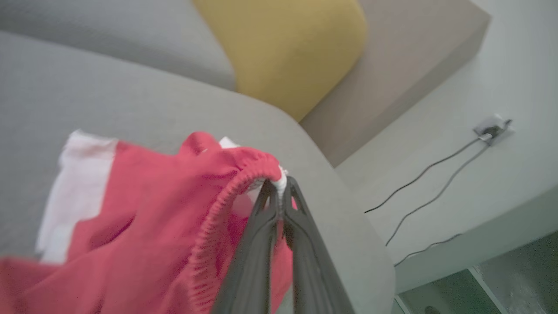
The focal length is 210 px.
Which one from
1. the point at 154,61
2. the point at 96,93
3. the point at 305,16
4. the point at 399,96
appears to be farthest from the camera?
the point at 399,96

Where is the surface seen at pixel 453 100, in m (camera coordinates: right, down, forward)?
(0.594, -0.227, 0.706)

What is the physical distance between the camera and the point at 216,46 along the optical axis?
1.973ft

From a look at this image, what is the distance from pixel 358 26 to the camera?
63.7cm

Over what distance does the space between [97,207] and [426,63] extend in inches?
31.95

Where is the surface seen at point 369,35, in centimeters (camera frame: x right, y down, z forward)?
(30.8, -45.2, 71.7)

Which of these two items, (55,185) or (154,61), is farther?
(154,61)

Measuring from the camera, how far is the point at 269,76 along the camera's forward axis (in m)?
0.605

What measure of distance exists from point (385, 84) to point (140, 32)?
0.686 m

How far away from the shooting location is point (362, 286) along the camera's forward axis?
31.5cm

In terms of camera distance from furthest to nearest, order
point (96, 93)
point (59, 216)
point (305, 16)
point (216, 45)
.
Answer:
point (216, 45) → point (305, 16) → point (96, 93) → point (59, 216)

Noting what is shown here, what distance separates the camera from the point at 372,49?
2.347 feet

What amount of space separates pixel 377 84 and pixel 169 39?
62.5cm

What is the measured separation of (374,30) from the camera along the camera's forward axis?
70.6 cm

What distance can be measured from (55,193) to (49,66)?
0.129 m

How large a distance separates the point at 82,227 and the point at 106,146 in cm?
6.2

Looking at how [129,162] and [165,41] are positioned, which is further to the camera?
[165,41]

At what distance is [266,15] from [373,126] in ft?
1.652

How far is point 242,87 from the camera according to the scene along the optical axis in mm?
626

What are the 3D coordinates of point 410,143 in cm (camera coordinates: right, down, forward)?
(48.8, -8.8, 78.3)

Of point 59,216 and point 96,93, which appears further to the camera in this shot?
point 96,93

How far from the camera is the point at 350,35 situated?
626 millimetres

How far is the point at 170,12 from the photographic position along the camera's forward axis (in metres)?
0.470
